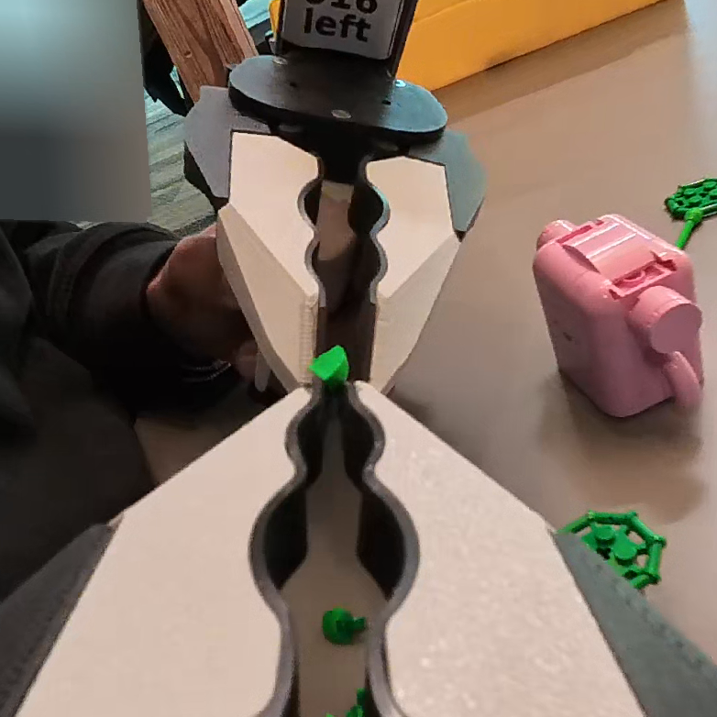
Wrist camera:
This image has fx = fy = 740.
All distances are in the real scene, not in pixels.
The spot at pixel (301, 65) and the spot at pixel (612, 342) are one hundred forty-one millimetres apart.
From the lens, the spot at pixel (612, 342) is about two hundred twenty-seven millimetres away.
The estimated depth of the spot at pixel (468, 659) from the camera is seventy-three millimetres.
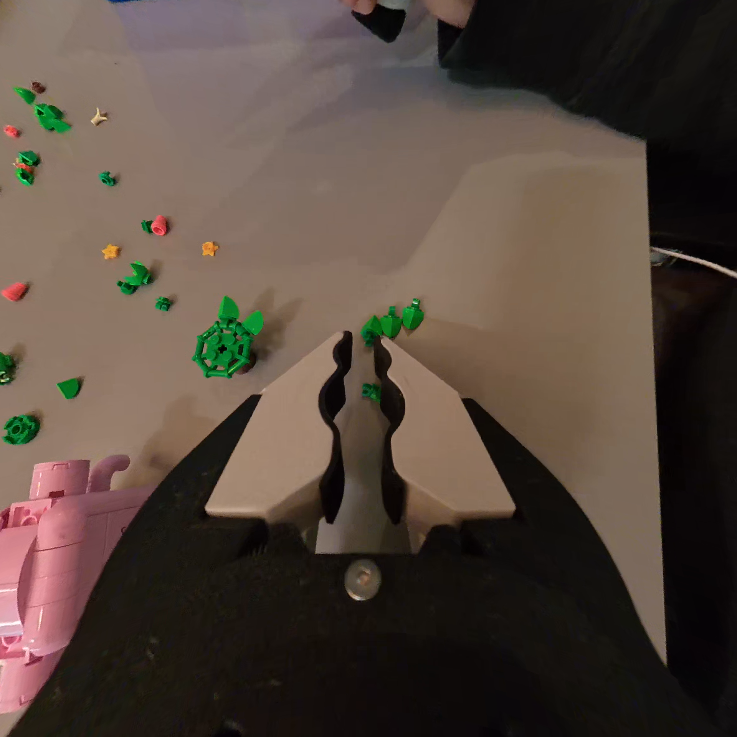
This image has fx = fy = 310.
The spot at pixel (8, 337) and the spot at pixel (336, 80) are two hundred sixty-six millimetres apart.
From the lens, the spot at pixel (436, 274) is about one hundred sixty-seven millimetres away.
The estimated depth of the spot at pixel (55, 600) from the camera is one hundred millimetres.
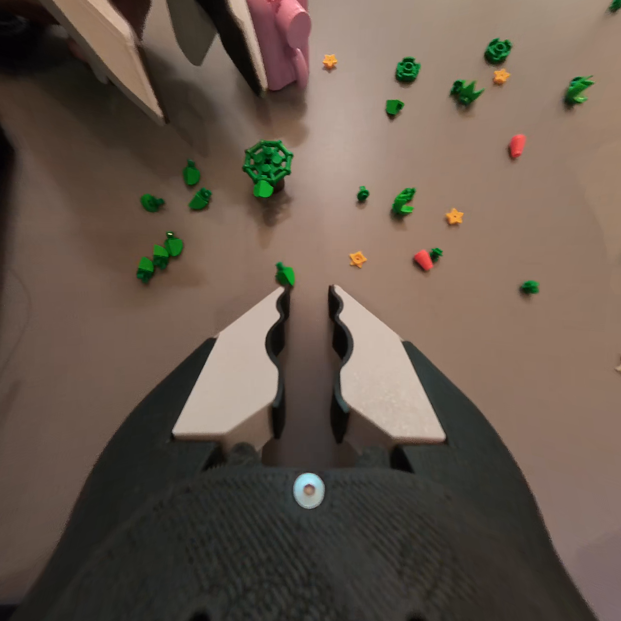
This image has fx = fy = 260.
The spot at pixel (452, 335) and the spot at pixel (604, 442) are ninety-one millimetres apart.
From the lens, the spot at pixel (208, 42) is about one hundred forty-two millimetres away.
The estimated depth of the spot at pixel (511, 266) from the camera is one hundred fifty-five millimetres.
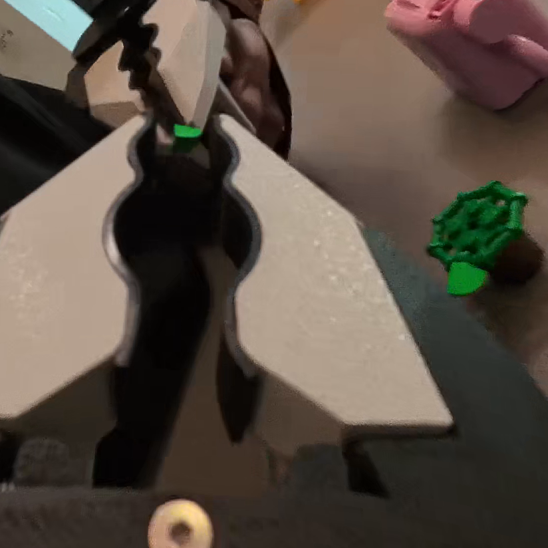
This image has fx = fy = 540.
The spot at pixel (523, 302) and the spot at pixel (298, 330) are one hundred six millimetres apart.
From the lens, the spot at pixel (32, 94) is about three hundred seventy-seven millimetres away.
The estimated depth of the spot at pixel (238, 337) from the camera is seventy-seven millimetres.
